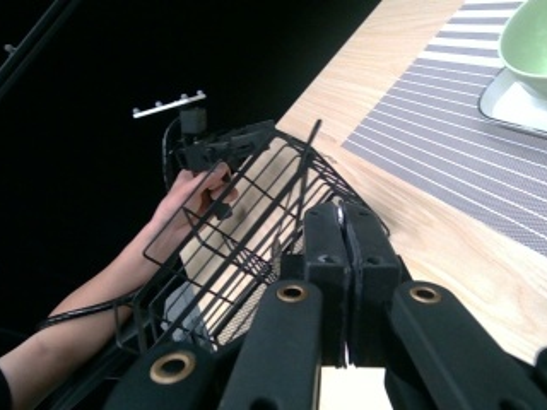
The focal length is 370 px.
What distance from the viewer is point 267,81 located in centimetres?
120.7

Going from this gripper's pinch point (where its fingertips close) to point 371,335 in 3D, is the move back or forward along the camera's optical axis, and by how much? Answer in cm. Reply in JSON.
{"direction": "back", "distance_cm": 3.2}

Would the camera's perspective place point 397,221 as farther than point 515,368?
Yes

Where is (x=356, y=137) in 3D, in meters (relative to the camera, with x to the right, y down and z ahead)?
(0.105, -0.085, 0.463)

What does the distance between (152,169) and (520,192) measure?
1.080 m

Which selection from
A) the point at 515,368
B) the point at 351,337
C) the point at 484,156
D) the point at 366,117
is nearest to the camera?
the point at 515,368

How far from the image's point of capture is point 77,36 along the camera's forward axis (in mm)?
954

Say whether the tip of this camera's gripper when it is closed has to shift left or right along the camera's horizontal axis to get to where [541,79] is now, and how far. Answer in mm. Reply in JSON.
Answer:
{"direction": "right", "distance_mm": 170}

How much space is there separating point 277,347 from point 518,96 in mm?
366

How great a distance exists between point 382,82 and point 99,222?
102.9 centimetres

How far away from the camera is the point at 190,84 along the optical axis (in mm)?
1120

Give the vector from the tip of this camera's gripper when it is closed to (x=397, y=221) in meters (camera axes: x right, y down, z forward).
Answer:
(0.103, 0.009, 0.239)

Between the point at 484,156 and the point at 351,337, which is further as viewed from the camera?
the point at 484,156

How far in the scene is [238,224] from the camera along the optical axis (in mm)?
541

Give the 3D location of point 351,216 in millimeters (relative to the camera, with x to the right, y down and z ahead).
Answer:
(22, 3, 102)

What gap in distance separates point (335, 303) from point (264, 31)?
1.196 meters

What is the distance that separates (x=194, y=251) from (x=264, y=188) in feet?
0.501

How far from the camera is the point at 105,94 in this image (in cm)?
104.0

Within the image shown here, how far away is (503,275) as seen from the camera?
25.7cm

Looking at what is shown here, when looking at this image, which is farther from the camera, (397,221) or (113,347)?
(113,347)

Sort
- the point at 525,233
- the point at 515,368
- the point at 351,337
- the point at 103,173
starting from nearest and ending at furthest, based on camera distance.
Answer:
the point at 515,368 → the point at 351,337 → the point at 525,233 → the point at 103,173

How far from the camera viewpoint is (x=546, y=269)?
24.1 centimetres

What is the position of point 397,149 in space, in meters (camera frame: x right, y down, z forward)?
(0.137, -0.061, 0.402)

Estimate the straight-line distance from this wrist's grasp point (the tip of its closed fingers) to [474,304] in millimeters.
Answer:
210

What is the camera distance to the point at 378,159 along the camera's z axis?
1.356ft

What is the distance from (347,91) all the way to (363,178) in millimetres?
182

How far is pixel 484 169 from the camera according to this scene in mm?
313
